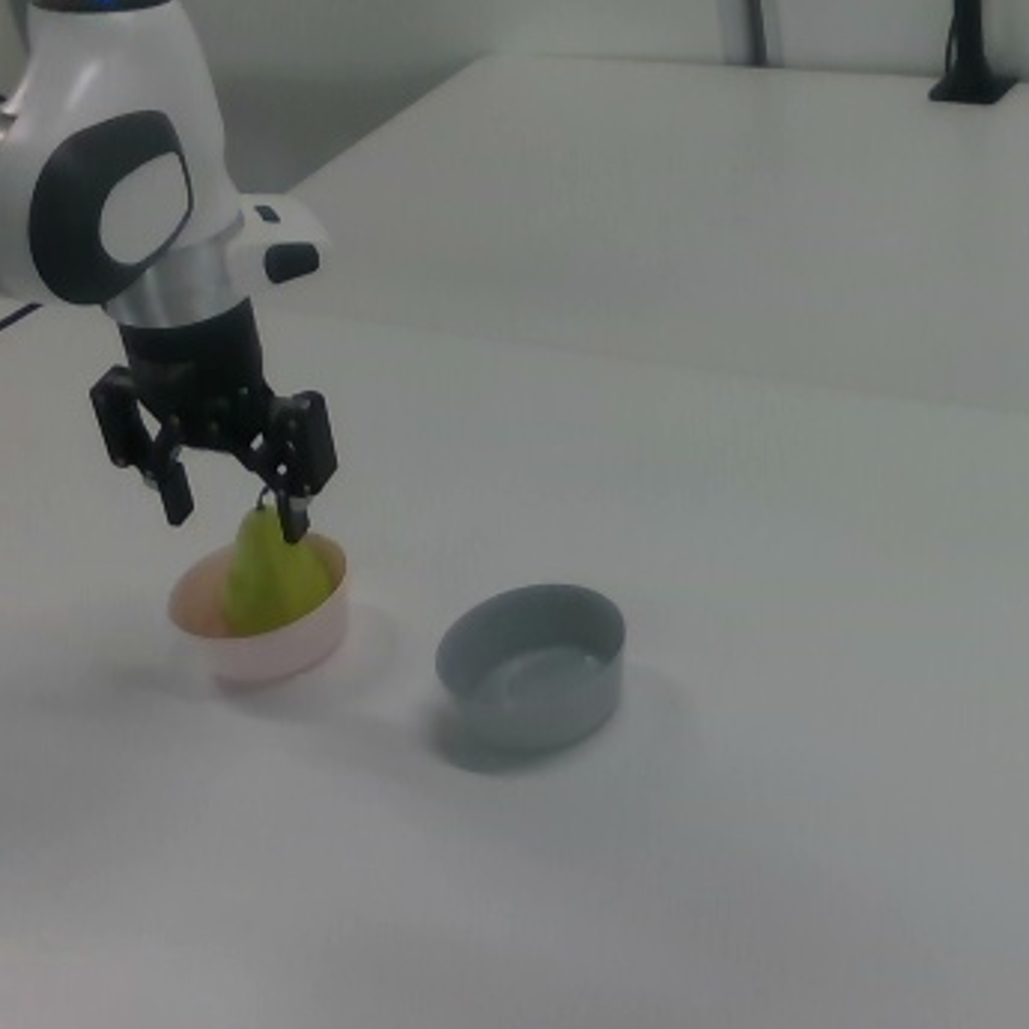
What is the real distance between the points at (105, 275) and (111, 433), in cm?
23.5
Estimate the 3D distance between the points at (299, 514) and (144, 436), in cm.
11.3
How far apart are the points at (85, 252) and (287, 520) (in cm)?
27.5
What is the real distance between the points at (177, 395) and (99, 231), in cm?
17.6
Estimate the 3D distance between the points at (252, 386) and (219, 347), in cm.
3.9
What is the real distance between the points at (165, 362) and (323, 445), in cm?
11.1
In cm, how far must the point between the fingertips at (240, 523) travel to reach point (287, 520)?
4.8
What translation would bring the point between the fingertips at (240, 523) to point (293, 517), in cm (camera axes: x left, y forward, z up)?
-4.0, -2.6, 0.5
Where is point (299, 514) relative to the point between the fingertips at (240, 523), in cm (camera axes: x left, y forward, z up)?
-4.4, -2.9, 0.6
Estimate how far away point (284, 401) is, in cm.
107.0
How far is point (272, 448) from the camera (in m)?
1.095
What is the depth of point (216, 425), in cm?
107.0
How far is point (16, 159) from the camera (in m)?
0.867
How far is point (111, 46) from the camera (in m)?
0.907
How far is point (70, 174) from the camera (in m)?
0.868
